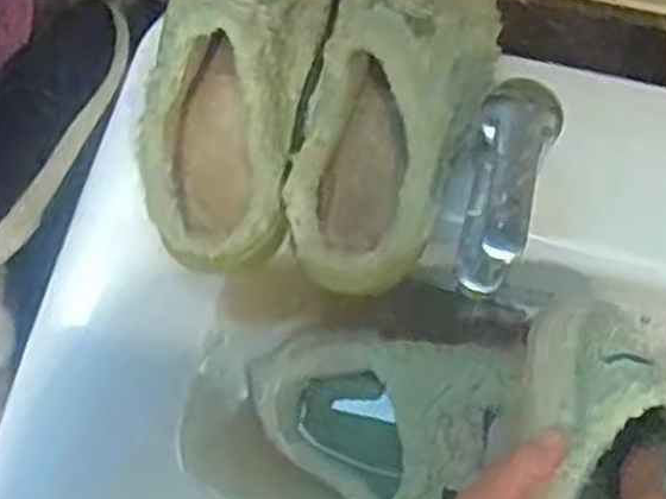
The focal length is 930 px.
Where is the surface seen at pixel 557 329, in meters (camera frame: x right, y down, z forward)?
(0.122, 0.044, 0.500)

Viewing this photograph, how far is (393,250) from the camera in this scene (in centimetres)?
56.3

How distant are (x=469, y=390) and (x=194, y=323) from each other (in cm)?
19.2

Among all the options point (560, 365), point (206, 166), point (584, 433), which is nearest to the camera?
point (584, 433)

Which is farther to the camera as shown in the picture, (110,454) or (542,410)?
(110,454)

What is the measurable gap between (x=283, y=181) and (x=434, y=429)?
191 mm

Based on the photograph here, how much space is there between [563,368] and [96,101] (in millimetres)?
347

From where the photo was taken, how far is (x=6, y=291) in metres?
0.601

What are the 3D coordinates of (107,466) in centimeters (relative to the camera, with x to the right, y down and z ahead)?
(-14.2, 13.8, 60.5)

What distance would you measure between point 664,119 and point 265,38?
0.842ft

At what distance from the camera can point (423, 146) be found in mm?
549

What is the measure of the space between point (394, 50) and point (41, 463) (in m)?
0.331

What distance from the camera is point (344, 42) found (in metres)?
0.544

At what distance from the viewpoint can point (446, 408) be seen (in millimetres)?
614

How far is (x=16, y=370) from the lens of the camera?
598mm

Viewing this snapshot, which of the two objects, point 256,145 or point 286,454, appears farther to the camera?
point 286,454

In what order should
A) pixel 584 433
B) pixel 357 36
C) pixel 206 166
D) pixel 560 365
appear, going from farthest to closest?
pixel 206 166 > pixel 357 36 > pixel 560 365 > pixel 584 433

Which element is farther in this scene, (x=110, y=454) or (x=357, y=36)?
(x=110, y=454)

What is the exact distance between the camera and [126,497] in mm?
603

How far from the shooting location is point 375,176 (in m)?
0.576

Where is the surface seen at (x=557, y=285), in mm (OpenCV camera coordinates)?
(150, 24, 612)

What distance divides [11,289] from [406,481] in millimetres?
278

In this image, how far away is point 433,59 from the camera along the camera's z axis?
1.771ft
